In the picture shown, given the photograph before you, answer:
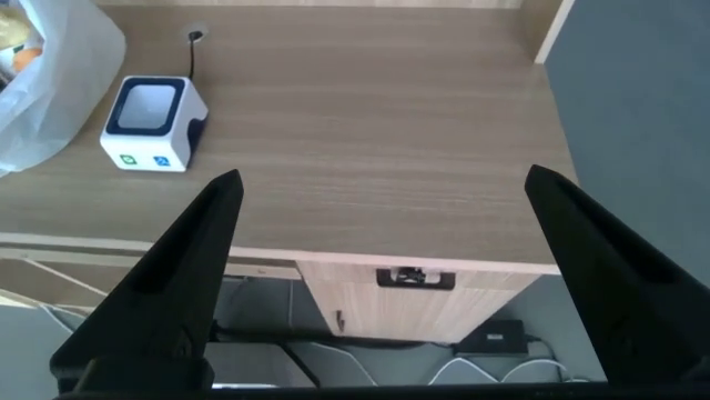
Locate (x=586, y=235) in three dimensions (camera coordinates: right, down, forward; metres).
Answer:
(0.059, 0.009, 0.091)

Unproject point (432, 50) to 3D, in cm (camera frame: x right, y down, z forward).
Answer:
(13.0, -24.7, 60.1)

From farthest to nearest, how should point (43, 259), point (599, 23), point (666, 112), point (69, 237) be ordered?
point (599, 23) → point (666, 112) → point (43, 259) → point (69, 237)

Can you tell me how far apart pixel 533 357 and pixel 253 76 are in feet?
3.415

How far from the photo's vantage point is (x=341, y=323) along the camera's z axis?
2.745ft

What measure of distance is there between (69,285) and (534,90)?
123.5 cm

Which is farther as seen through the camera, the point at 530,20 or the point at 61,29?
the point at 530,20

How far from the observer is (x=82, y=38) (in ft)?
1.626

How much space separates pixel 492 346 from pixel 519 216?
0.732 m

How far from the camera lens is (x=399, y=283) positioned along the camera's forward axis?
1.648ft

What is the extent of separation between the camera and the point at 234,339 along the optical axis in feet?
3.376

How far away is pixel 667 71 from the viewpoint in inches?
63.50

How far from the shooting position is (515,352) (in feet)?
3.331

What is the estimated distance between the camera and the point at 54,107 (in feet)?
1.492

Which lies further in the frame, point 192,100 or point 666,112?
point 666,112

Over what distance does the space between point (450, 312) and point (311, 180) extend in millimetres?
398

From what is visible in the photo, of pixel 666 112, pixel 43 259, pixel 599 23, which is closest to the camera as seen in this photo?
pixel 43 259

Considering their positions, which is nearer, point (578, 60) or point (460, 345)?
point (460, 345)

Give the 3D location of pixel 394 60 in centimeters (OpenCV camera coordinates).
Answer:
(6.6, -22.6, 59.1)

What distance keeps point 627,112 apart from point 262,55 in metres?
1.565

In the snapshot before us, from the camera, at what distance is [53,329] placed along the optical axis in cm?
106.3

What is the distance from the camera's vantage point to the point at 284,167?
48.3 cm

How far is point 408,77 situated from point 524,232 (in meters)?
0.294
